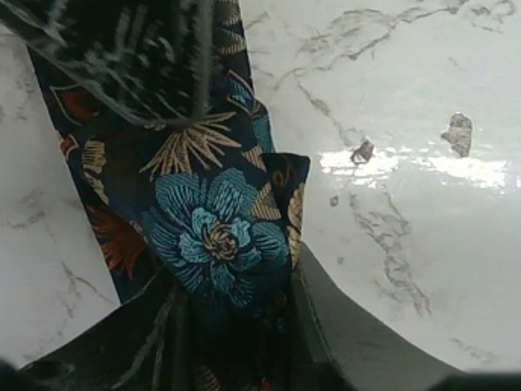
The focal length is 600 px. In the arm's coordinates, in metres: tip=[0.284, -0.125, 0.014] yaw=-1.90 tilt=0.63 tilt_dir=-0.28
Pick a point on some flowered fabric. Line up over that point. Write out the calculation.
Flowered fabric: at (196, 202)
Spot straight below the gripper: (243, 255)
Gap right in the picture ~ -0.007 m
Gap up in the picture ~ 0.025 m
Picture right, in the arm's axes = (cos(yaw), sin(yaw)) = (cos(-1.90), sin(-1.90)) = (-0.323, -0.946)
Picture up, in the arm's axes = (-sin(yaw), cos(yaw)) = (0.946, -0.323)
Move = gap right * picture right + gap up * picture up = -0.007 * (-0.323, -0.946) + 0.025 * (0.946, -0.323) = (0.026, -0.001) m
Goal = tip + move = (0.284, -0.125) + (0.026, -0.001) = (0.310, -0.126) m
Distance to move = sqrt(0.026**2 + (-0.001)**2) = 0.026 m
Lined up before moving (within 0.02 m)? 0.026 >= 0.02, so no
